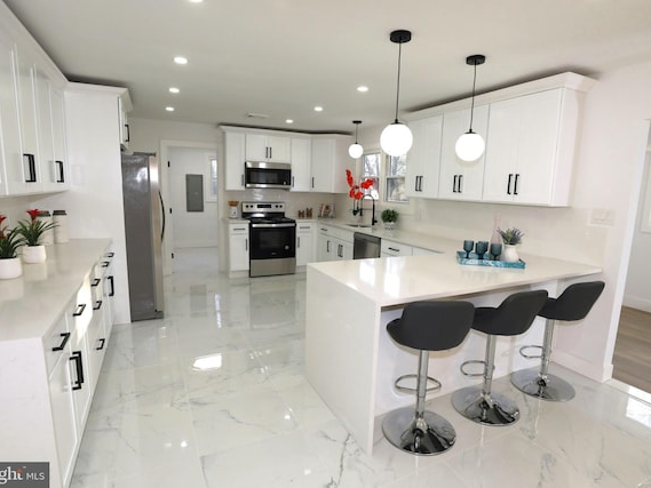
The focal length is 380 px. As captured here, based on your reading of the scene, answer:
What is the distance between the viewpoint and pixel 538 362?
3178mm

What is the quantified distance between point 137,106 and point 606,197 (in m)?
5.03

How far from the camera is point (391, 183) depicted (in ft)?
18.1

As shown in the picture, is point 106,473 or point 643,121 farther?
point 643,121

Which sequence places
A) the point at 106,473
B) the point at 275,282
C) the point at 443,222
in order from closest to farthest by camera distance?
the point at 106,473, the point at 443,222, the point at 275,282

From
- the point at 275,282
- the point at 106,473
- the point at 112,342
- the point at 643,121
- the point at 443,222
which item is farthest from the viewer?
the point at 275,282

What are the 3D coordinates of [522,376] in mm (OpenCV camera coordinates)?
(1565, 1054, 2961)

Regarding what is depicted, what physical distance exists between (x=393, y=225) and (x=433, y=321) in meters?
3.28

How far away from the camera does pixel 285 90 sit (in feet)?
12.2

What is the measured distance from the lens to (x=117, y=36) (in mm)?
2524

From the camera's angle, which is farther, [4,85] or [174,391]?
[174,391]

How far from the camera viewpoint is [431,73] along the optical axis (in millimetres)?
3042

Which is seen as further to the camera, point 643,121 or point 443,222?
point 443,222

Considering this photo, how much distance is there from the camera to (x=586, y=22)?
206cm

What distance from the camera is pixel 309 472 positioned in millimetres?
1952

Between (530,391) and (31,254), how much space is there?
11.8 ft

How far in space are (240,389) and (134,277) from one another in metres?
1.95

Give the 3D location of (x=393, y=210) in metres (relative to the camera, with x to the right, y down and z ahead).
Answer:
(0.94, -0.46, 5.20)

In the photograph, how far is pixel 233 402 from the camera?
2562 millimetres

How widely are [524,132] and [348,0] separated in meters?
1.94

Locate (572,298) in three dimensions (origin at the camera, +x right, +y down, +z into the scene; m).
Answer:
(1.65, 0.37, 2.47)

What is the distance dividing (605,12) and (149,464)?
3349mm

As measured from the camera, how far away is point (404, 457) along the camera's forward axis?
207 centimetres
